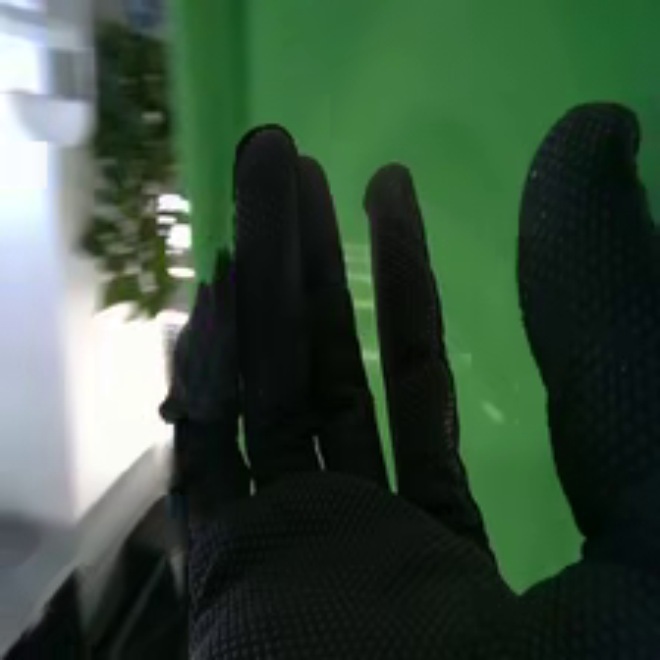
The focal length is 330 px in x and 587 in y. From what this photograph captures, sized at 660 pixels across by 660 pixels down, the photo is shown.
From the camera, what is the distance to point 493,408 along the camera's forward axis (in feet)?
3.69

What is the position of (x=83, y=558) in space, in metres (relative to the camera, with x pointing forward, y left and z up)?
(2.522, 1.907, -0.993)

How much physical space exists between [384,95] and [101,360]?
8.337 feet

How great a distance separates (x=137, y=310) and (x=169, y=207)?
0.54m

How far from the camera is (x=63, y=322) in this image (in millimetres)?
2275

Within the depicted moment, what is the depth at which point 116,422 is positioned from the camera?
2.76 m

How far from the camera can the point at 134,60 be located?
237.1cm

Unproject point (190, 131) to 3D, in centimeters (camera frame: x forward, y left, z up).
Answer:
(112.7, 48.7, 37.6)

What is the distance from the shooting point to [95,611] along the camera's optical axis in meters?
2.62

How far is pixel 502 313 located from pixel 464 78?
1.437 feet

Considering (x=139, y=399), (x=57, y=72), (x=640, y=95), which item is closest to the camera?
(x=640, y=95)

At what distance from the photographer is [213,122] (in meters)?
1.16

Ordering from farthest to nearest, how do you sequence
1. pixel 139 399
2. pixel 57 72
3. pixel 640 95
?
pixel 139 399
pixel 57 72
pixel 640 95

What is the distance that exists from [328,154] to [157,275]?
2.17 metres

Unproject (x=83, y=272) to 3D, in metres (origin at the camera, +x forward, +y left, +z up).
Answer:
(2.369, 1.790, 0.223)

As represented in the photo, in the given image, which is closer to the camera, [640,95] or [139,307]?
[640,95]

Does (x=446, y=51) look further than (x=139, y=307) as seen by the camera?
No

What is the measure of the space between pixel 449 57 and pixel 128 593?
11.084ft

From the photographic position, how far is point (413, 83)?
1051mm

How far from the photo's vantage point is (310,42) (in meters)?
1.09

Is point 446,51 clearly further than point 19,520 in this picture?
No

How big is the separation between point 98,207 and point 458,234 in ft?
8.09

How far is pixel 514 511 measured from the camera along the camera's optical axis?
3.785 feet
